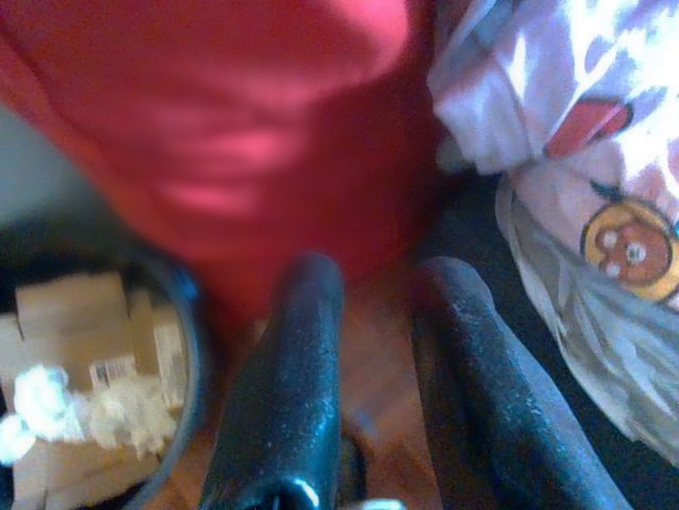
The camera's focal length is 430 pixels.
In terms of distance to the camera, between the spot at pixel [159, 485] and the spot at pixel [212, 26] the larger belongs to the spot at pixel [159, 485].
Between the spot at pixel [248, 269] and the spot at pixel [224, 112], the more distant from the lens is the spot at pixel [248, 269].
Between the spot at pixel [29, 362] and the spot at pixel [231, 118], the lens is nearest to the spot at pixel [231, 118].
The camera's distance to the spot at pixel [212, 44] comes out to eighteen centimetres.
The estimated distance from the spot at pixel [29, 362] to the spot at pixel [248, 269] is twenty-six centimetres.
